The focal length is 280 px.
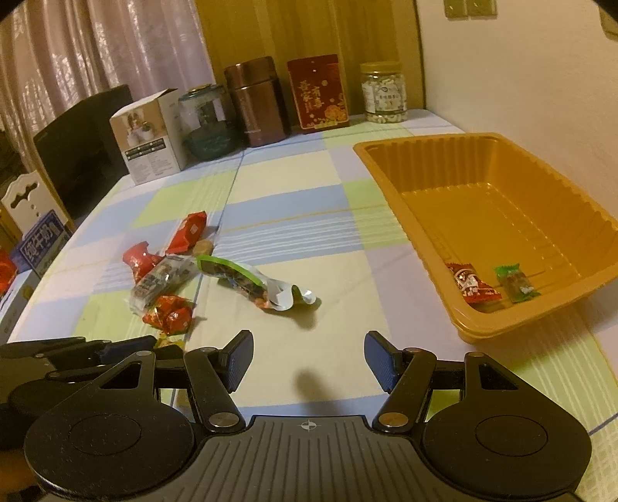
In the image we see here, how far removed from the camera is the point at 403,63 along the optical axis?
0.540 metres

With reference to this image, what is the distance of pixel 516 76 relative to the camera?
27.0 centimetres

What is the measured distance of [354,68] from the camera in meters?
0.552

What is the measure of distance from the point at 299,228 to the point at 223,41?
52.6cm

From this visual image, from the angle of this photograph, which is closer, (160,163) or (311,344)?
(311,344)

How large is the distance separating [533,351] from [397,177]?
0.802 feet

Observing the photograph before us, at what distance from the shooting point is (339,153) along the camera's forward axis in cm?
46.6

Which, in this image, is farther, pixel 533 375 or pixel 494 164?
pixel 494 164

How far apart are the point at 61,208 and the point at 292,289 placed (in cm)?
107.7

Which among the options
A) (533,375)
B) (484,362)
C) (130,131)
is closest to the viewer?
(484,362)

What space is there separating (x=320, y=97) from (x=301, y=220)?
0.351 m

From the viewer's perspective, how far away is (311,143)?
0.530 m

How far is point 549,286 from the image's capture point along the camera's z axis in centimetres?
19.0

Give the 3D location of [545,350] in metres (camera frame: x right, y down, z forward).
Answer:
(0.175, 0.061, 0.152)

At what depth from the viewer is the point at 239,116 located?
0.544 m

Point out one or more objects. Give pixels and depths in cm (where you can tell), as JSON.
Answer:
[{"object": "red packet", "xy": [471, 284], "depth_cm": 18.9}, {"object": "dark chair", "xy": [89, 151], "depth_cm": 65.9}, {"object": "green candy", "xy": [516, 284], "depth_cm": 18.5}, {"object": "orange tray", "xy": [390, 170]}]

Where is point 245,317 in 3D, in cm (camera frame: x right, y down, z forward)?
(-5.2, 4.2, 24.0)

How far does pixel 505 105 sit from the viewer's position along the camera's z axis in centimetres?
32.9
